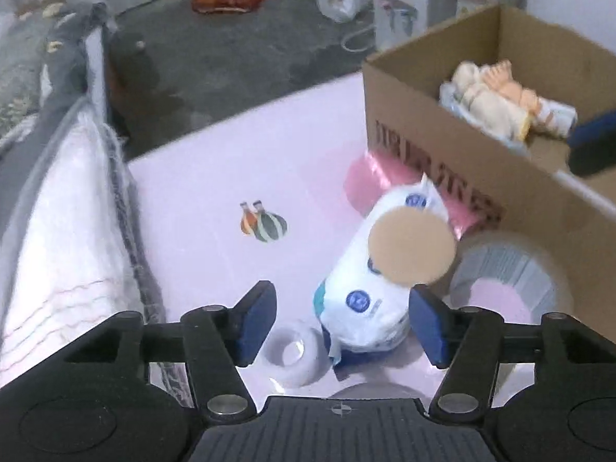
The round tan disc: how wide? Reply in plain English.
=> Edge to edge, the round tan disc spans 0.051 m.
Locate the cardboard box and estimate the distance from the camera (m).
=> (540, 221), 0.244 m
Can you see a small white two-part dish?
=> No.
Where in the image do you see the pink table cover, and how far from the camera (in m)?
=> (238, 180), 0.382 m
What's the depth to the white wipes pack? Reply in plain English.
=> The scene depth at the white wipes pack is 0.217 m.
